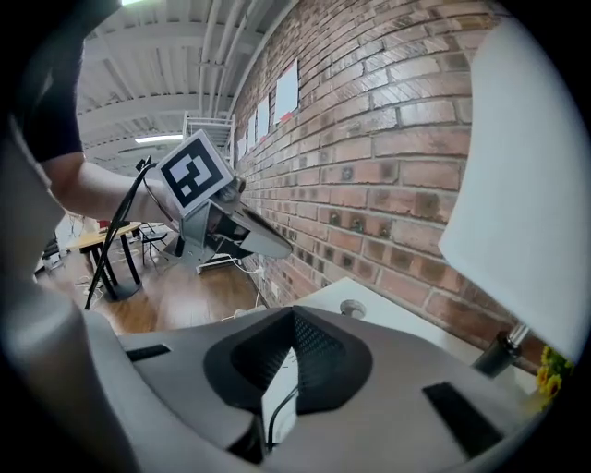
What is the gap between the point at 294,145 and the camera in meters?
0.519

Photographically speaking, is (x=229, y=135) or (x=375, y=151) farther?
(x=229, y=135)

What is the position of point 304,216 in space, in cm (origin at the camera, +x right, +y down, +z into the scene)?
(3.8, -6.5, 52.7)

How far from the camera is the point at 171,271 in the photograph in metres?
1.502

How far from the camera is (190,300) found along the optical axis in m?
1.100

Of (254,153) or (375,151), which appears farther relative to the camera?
(254,153)

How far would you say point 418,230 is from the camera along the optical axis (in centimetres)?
21.8

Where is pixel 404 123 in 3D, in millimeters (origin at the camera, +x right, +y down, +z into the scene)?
(223, -224, 193)

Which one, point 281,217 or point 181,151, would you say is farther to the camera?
point 281,217

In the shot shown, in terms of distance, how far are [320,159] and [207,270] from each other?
6.103 feet

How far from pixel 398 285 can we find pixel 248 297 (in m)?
1.326

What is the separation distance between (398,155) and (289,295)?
2.439 ft

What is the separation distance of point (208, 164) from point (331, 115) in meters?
0.416

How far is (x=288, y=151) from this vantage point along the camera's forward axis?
55.8cm

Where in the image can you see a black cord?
(271, 426)

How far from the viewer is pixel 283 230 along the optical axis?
68.1cm

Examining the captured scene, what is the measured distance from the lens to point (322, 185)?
426 millimetres

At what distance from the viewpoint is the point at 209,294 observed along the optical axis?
123.3 cm
